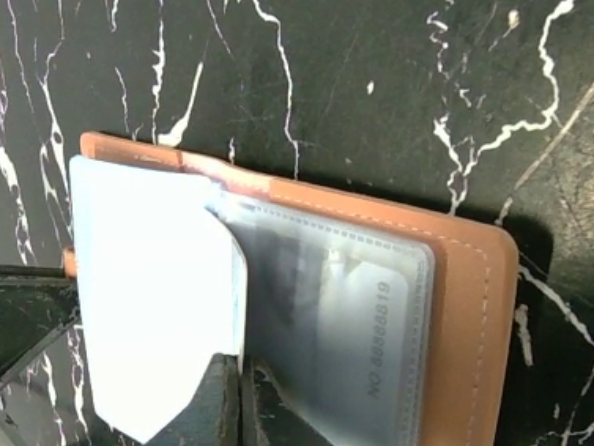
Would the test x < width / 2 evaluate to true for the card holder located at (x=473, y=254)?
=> no
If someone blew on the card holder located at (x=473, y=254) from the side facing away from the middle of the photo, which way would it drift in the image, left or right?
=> left
